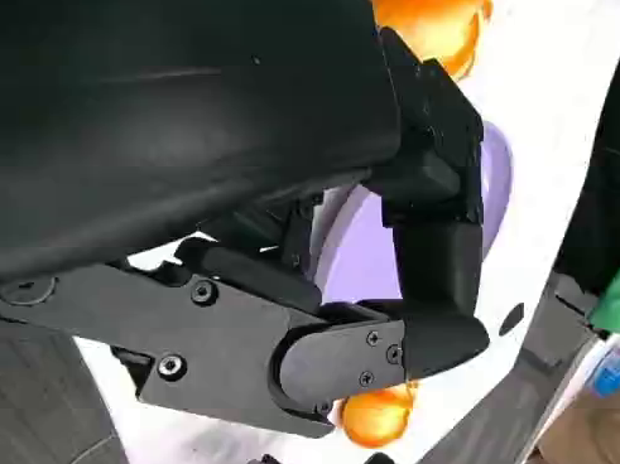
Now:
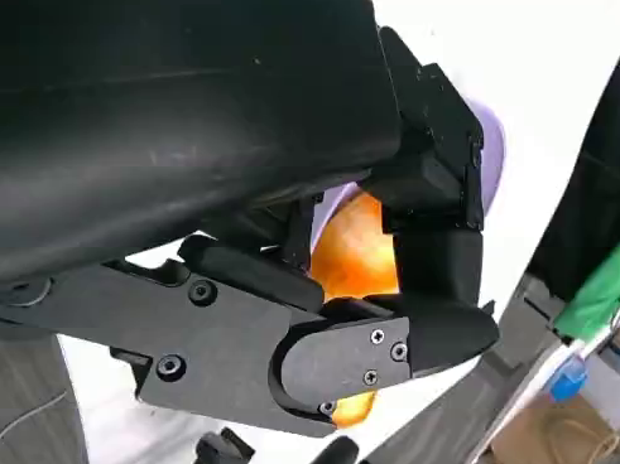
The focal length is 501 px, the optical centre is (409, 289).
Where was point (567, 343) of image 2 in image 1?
[604, 338]
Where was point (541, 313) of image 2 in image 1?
[574, 309]
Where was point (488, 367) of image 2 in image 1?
[527, 367]
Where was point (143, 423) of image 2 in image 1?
[190, 458]
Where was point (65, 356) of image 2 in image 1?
[109, 404]
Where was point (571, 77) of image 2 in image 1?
[574, 76]
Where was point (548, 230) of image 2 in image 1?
[573, 225]
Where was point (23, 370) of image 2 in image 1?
[81, 409]
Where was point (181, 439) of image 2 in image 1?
out of view
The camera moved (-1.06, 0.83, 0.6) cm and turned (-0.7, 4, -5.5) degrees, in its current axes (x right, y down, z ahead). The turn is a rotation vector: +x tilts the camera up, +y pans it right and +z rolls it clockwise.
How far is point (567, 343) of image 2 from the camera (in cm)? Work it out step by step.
In image 1: (604, 338)
Lens distortion: small
Without the rotation = (604, 338) rotated by (0.7, -4, 5.5) degrees = (559, 347)
Shift in x = 559 − 567 = -8 px, too small to triangulate
Depth by eye ≈ 98.9 cm
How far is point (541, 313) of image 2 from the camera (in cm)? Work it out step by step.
In image 1: (574, 309)
Lens distortion: small
Without the rotation = (574, 309) rotated by (0.7, -4, 5.5) degrees = (534, 316)
Shift in x = 534 − 541 = -7 px, too small to triangulate
Depth by eye ≈ 100.9 cm
